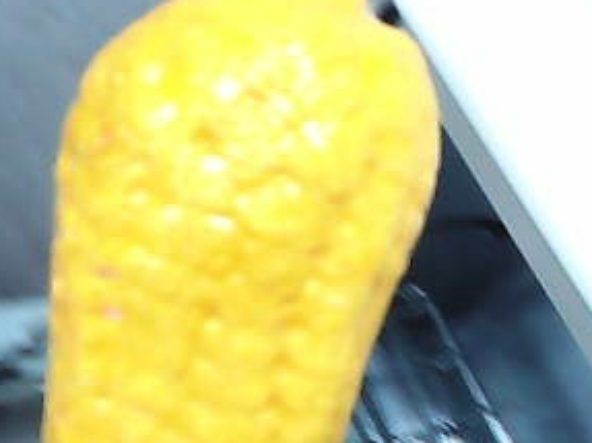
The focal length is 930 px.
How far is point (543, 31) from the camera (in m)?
0.245
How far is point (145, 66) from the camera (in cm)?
8.1
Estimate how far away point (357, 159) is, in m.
0.082
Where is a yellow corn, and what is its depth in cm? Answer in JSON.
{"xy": [248, 159], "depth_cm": 7.9}
